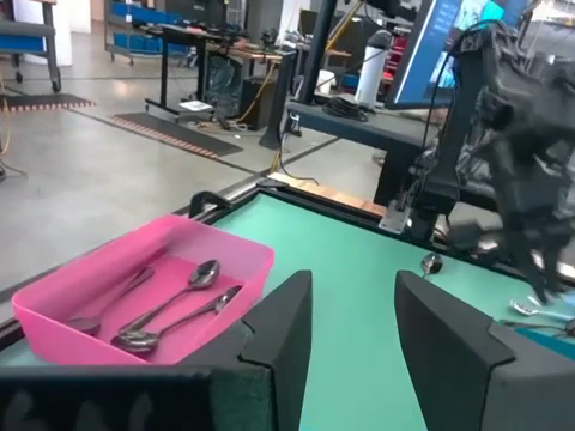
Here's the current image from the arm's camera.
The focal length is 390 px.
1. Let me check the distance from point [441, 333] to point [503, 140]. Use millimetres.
Measured point to point, point [441, 333] and point [503, 140] are 441 millimeters apart.
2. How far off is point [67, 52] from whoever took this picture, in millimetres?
The distance from the camera to point [67, 52] is 5448 millimeters.
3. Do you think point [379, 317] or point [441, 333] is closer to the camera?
In this photo, of point [379, 317] and point [441, 333], the one closer to the camera is point [441, 333].
